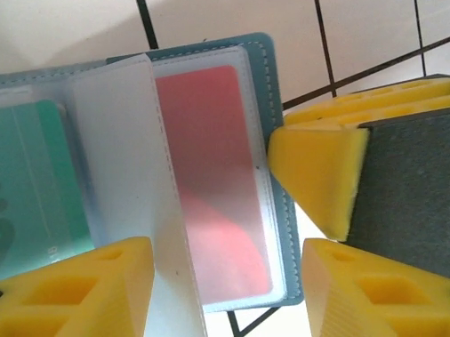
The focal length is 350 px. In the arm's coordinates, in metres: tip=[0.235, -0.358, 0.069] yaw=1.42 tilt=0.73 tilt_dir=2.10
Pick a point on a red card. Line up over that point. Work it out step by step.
Red card: pixel (215, 168)
Spot straight below the gripper: (143, 206)
Offset right in the picture ≈ 0.013 m
Offset up in the picture ≈ 0.018 m
Picture right, in the arm's axes = (cos(yaw), sin(yaw)) = (cos(1.42), sin(1.42)) = (0.150, 0.989)
Picture up, in the arm's axes = (-sin(yaw), cos(yaw)) = (-0.989, 0.150)
Move = offset right × picture right + offset up × picture up = 0.013 × (0.150, 0.989) + 0.018 × (-0.989, 0.150) = (-0.016, 0.016) m
New position = tip + move = (0.235, -0.358) + (-0.016, 0.016) = (0.219, -0.342) m
Distance to move = √((-0.016)² + 0.016²) = 0.023 m
Already lined up (within 0.02 m)? 0.023 ≥ 0.02, so no
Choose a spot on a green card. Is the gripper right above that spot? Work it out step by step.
Green card: pixel (3, 177)
Spot straight below the gripper: (143, 206)
Offset right in the picture ≈ -0.049 m
Offset up in the picture ≈ 0.019 m
Picture right, in the arm's axes = (cos(yaw), sin(yaw)) = (cos(1.42), sin(1.42)) = (0.150, 0.989)
Picture up, in the arm's axes = (-sin(yaw), cos(yaw)) = (-0.989, 0.150)
Move = offset right × picture right + offset up × picture up = -0.049 × (0.150, 0.989) + 0.019 × (-0.989, 0.150) = (-0.026, -0.046) m
New position = tip + move = (0.235, -0.358) + (-0.026, -0.046) = (0.209, -0.404) m
Distance to move = √((-0.026)² + (-0.046)²) = 0.053 m
Lined up (within 0.02 m)? 0.053 ≥ 0.02, so no
